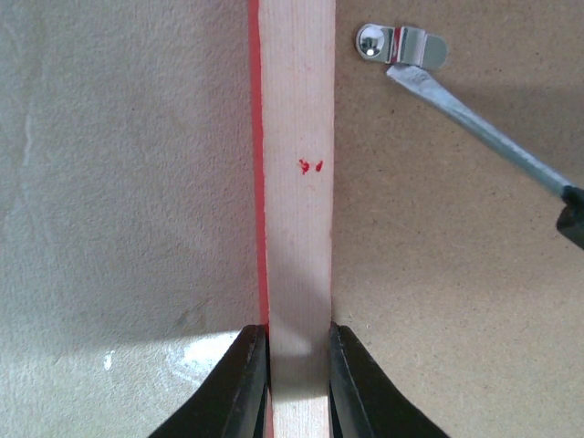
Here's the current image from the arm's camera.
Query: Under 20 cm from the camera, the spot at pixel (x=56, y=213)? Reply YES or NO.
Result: YES
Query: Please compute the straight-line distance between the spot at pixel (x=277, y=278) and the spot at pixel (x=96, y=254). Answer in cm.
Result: 4.8
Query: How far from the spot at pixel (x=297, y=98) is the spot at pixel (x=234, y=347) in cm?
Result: 5.4
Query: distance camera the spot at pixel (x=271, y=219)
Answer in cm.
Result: 7.6
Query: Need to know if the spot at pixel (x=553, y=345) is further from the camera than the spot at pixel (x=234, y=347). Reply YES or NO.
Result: YES
